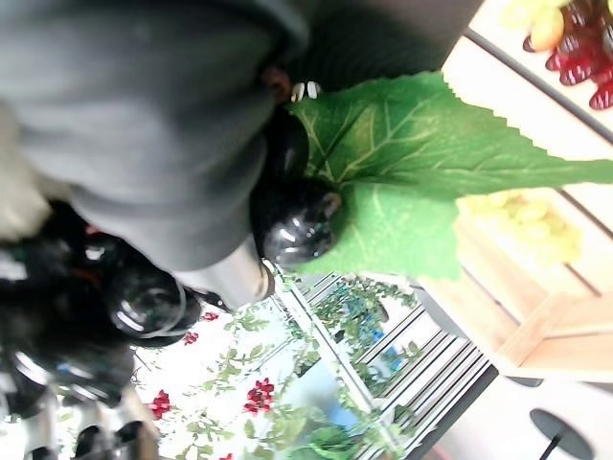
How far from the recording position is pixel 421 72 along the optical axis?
0.094 m

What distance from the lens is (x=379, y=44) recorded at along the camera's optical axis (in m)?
0.083

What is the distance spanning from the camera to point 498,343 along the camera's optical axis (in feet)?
1.226

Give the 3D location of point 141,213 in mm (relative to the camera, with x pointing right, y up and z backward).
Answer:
(-32, 7, -64)

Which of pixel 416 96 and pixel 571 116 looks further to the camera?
pixel 571 116

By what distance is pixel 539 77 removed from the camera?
24.7cm

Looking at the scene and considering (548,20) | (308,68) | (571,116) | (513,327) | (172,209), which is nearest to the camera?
(172,209)

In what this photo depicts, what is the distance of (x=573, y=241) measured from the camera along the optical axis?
298 mm

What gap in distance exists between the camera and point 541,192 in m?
0.301

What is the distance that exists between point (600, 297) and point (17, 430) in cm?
50.1

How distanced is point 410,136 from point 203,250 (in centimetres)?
7.2

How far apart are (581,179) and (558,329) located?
36.4 cm

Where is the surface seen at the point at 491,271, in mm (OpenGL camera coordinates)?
(271, -36, -415)

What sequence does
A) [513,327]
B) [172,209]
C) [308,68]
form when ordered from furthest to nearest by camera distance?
1. [513,327]
2. [308,68]
3. [172,209]

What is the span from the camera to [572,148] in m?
0.258

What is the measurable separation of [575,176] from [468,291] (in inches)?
14.81

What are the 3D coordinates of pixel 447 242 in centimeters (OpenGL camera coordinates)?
(4.9, 0.1, -9.7)

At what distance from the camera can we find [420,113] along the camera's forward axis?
0.094 m

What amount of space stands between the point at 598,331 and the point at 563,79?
250mm

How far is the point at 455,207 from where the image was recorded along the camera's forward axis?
3.61 inches

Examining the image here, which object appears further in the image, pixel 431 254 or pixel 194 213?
pixel 431 254

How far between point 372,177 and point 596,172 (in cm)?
6.6

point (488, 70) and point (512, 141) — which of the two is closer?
point (512, 141)
